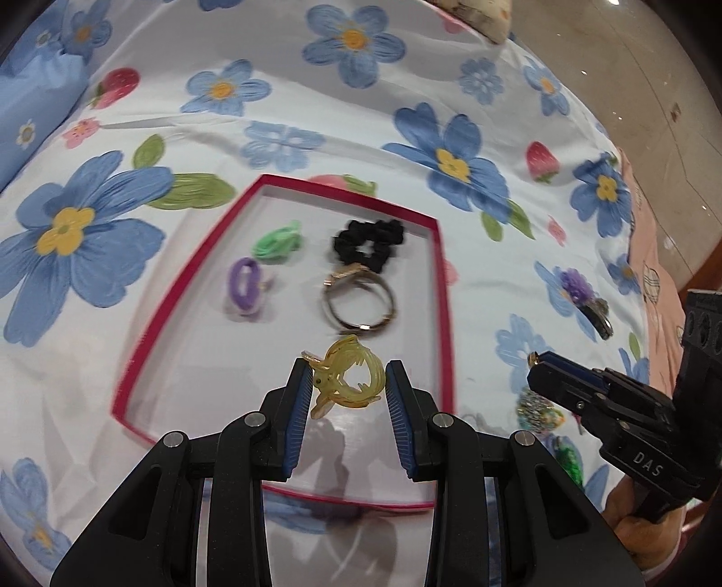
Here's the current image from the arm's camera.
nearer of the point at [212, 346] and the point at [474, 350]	The point at [212, 346]
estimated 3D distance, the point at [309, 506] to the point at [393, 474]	0.060 m
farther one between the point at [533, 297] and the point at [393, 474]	The point at [533, 297]
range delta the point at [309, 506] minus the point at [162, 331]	-0.038 m
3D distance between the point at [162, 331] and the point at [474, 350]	0.266 m
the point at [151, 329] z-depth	0.155 m
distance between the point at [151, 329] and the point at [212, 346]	0.047 m
